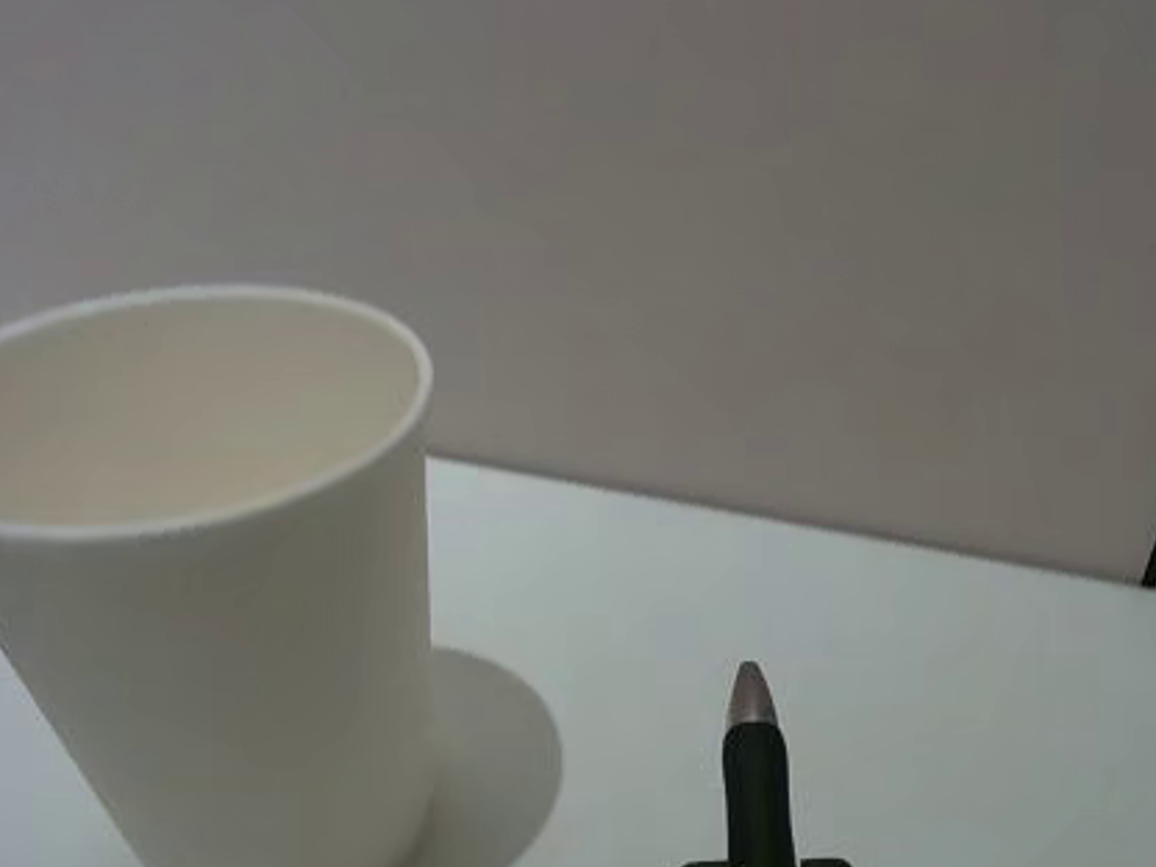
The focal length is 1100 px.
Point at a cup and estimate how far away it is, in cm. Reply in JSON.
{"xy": [168, 484], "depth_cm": 22.3}
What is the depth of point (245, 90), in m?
0.314
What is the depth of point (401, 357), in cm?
20.9
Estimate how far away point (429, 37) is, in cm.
29.3
